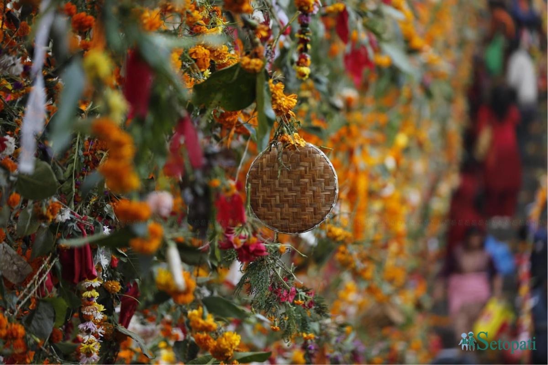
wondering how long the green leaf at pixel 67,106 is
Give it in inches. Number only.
5.1
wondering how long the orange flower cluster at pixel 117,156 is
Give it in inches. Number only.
4.0
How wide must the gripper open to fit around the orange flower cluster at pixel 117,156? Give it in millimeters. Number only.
50
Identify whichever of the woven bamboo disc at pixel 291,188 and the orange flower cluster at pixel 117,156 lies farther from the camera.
woven bamboo disc
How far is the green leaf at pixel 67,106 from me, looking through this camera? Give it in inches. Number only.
41.8
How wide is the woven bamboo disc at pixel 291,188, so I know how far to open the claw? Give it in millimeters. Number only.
148
